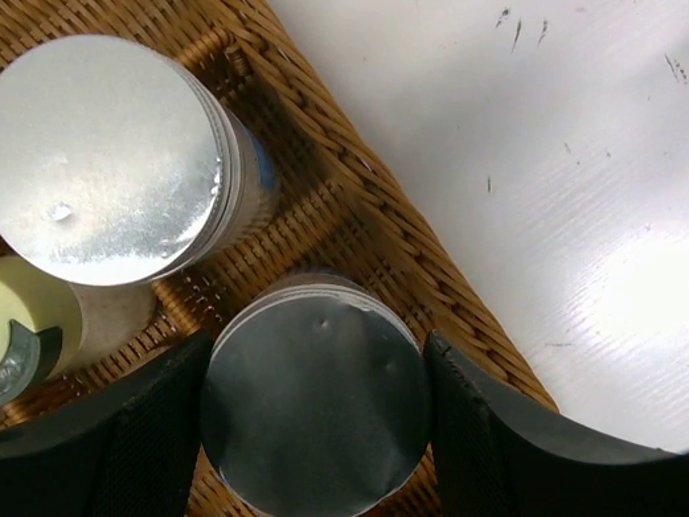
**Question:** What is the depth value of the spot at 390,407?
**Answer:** 12.2 cm

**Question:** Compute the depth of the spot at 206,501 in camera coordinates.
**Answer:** 27.8 cm

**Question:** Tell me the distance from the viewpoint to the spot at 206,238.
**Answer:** 12.8 cm

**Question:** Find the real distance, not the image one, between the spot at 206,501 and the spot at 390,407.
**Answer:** 20.3 cm

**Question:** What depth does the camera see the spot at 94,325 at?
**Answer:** 20.4 cm

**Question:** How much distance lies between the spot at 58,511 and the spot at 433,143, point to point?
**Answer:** 24.7 cm

